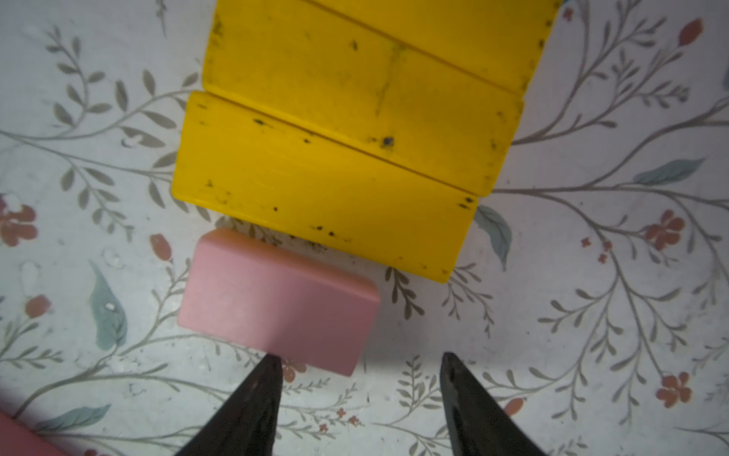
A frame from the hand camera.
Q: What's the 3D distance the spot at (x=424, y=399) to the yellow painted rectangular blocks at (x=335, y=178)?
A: My estimate is 9.7 centimeters.
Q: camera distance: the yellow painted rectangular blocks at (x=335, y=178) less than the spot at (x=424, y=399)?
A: yes
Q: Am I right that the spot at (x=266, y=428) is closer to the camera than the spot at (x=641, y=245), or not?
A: yes
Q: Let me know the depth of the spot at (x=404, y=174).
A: Depth: 7.8 centimeters.
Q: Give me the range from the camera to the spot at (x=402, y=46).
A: I'd estimate 7.2 centimeters.
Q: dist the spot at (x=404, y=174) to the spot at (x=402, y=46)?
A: It comes to 3.3 centimeters.
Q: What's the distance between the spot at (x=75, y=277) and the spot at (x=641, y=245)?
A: Estimated: 21.9 centimeters.
